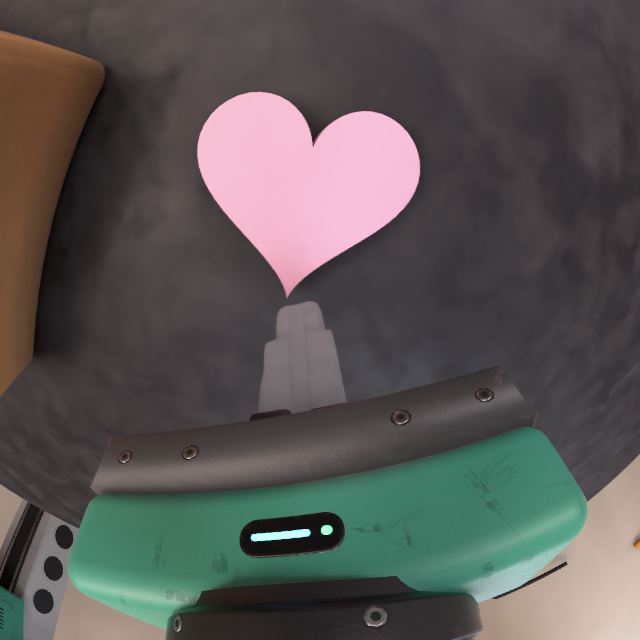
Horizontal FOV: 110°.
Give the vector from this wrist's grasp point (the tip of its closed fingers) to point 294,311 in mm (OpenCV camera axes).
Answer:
(-3, -4, -12)

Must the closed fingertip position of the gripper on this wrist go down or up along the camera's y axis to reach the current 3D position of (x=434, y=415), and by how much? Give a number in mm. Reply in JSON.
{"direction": "down", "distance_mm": 21}

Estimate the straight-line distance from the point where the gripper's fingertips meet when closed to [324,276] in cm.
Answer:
3.3

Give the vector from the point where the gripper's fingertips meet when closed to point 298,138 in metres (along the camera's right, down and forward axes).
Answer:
(0.000, -0.078, -0.038)

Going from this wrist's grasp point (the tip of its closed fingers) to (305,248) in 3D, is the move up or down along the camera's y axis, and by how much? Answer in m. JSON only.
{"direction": "up", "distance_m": 0.034}

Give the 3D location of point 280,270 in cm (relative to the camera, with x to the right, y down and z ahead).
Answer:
(-1.9, -2.3, 15.6)

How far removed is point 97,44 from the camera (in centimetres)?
10.4

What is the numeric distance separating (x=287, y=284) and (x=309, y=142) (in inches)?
2.66

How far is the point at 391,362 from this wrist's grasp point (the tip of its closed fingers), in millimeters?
81

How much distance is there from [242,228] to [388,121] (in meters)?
0.081

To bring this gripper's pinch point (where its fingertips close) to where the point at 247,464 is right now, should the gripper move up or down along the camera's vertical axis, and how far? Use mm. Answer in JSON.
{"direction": "down", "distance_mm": 31}

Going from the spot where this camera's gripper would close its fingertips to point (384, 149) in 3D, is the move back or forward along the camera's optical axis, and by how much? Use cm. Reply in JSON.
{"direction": "back", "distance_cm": 3.4}

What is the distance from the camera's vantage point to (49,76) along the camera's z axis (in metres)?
0.075

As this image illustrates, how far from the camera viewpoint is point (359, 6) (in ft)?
0.364

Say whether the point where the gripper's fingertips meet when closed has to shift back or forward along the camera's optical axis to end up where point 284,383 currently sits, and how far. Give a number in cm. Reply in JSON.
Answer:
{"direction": "back", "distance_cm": 5.7}

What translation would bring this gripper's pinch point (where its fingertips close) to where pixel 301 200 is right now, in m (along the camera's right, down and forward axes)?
(0.001, -0.053, -0.024)

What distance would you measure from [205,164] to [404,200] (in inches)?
3.58

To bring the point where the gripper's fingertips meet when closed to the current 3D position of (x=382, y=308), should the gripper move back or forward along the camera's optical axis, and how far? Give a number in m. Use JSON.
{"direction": "forward", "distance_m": 0.031}

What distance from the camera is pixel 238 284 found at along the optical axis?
0.594 feet

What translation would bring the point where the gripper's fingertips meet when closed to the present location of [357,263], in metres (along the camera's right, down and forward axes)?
(0.030, -0.032, 0.016)
